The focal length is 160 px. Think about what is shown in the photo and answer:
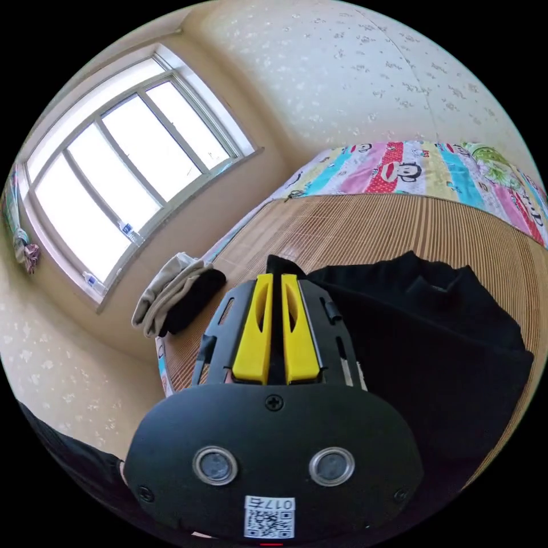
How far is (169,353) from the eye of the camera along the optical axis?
0.489 m

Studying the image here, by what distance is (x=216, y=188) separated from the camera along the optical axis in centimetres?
114.8

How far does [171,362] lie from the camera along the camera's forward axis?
0.453 m

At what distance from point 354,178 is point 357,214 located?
308 mm

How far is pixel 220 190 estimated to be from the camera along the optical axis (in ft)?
3.853

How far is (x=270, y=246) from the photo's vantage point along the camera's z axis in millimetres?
572

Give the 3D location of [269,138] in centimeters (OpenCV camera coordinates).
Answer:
(-6.0, -139.5, 120.8)

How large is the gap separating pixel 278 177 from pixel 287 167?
178mm

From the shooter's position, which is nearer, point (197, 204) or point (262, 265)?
point (262, 265)

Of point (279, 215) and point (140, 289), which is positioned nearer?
point (279, 215)

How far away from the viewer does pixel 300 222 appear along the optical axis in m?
0.570

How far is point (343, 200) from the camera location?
0.523 meters

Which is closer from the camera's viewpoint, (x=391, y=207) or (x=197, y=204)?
(x=391, y=207)

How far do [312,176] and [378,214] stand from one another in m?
0.626

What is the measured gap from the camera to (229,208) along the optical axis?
49.67 inches

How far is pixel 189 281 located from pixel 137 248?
97.7 cm

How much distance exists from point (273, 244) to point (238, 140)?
1371mm

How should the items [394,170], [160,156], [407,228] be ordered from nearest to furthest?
[407,228], [394,170], [160,156]

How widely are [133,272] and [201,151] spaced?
1.248 meters

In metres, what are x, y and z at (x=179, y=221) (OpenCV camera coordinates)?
(-0.762, -0.465, 1.085)

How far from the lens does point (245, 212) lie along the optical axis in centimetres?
135.1

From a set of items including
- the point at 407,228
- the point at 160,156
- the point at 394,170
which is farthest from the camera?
the point at 160,156

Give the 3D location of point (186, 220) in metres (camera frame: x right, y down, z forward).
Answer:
(-0.709, -0.474, 1.114)
